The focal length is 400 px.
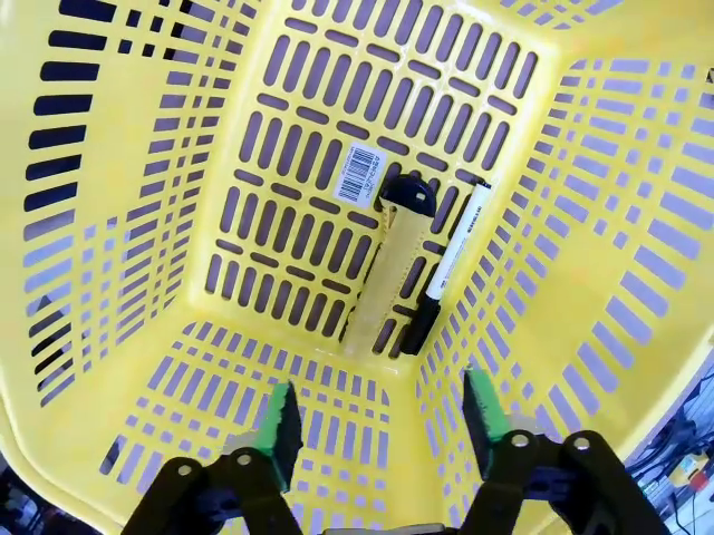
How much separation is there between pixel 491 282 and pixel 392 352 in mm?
106

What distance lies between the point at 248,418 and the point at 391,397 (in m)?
0.112

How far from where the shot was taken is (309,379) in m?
0.285

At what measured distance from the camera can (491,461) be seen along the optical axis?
94 millimetres

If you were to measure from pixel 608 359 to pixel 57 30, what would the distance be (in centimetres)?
23.1

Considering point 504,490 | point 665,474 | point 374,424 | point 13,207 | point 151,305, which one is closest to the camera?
point 504,490

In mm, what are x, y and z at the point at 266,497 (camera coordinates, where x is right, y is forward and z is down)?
(-21, 84, 54)

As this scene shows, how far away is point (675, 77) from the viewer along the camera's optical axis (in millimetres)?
121

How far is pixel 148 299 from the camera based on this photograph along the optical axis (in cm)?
23.8

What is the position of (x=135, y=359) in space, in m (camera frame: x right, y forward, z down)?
(-0.142, 0.230, 0.058)

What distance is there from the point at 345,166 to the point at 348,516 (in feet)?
0.710

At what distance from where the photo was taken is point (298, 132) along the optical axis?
0.250 metres

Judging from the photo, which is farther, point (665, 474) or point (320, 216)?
point (665, 474)

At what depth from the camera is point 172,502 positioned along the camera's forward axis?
8.1cm

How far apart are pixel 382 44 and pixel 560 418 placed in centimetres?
22.8

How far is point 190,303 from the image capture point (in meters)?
0.292

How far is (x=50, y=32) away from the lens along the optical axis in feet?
0.279

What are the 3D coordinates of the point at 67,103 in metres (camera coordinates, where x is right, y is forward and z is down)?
(-0.104, 0.110, -0.060)

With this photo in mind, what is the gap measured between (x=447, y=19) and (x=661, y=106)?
14.2 cm

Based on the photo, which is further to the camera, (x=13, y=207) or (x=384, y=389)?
(x=384, y=389)

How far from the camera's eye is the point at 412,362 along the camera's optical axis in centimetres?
30.7

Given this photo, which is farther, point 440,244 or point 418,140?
point 440,244

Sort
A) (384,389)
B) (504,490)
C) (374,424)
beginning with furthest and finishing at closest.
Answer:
(384,389) > (374,424) > (504,490)
